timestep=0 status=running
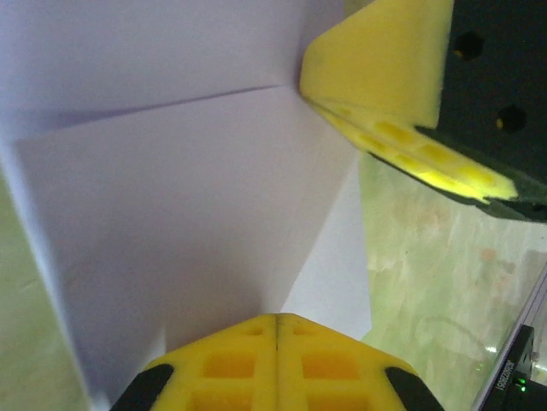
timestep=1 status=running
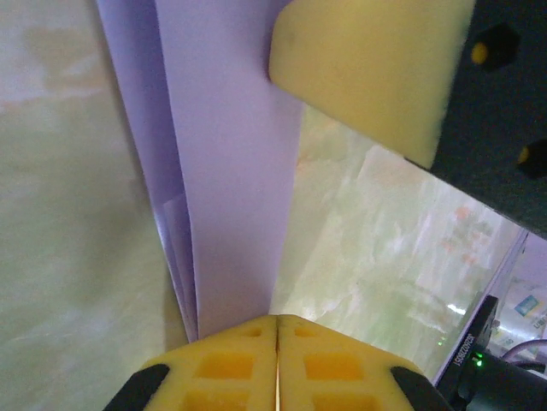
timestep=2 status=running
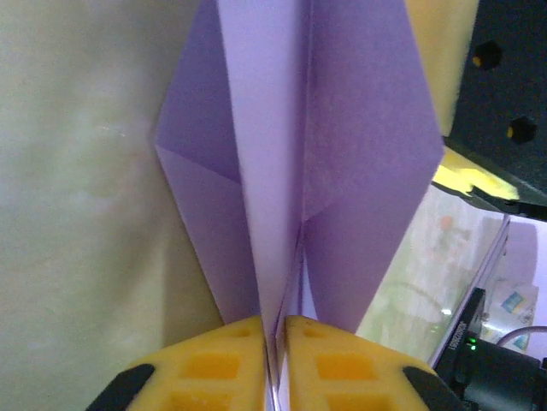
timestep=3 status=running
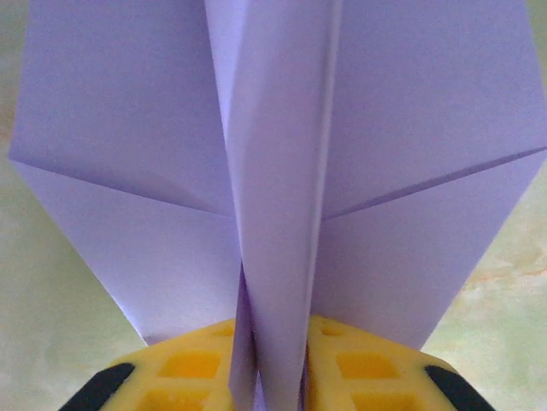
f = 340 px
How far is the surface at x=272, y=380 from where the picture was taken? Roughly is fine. about 7 centimetres
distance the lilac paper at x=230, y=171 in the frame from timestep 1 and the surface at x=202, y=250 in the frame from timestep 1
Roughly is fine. about 2 centimetres
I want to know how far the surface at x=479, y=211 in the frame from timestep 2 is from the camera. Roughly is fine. about 34 centimetres
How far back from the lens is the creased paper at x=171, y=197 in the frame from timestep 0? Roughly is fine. about 7 centimetres
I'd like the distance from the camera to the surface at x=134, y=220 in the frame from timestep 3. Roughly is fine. about 8 centimetres
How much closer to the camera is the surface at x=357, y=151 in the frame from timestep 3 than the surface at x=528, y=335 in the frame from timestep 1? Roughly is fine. 36 centimetres
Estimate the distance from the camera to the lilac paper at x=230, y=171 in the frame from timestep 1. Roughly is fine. about 7 centimetres
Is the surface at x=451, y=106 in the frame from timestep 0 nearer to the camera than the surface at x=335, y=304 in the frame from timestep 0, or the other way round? the surface at x=451, y=106 in the frame from timestep 0
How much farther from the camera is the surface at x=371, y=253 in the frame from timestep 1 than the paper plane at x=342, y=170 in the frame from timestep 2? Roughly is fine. 7 centimetres
